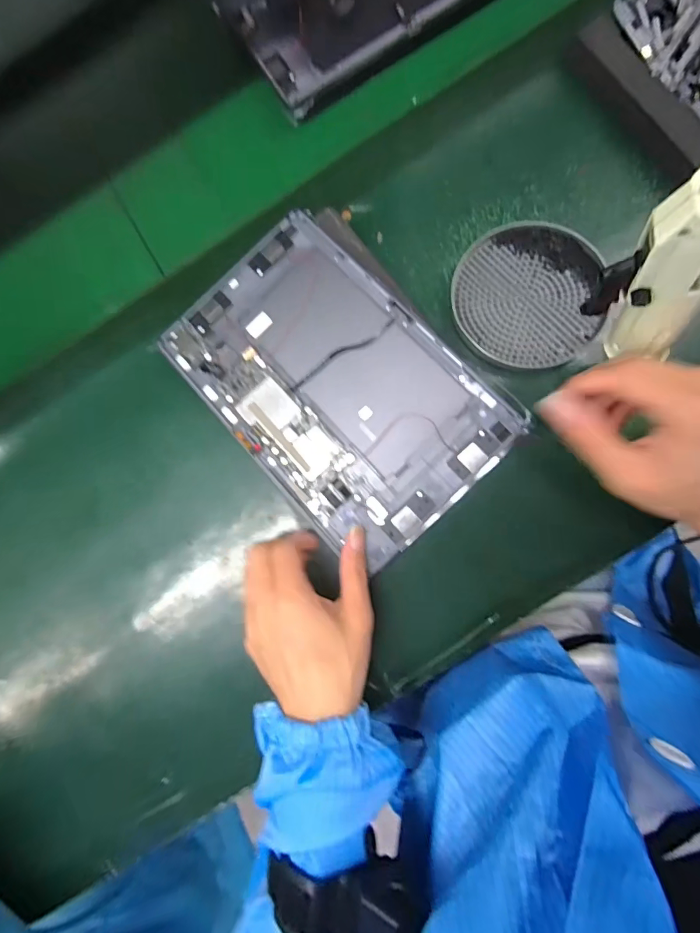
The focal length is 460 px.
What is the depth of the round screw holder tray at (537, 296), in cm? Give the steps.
Edge pixels: (452, 315), (604, 315)
True size ~ 11.8 cm
Size in the image = 604 - 452 = 152 px
Depth = focal length * true size / size in the image = 460 * 11.8 / 152 = 35.7 cm
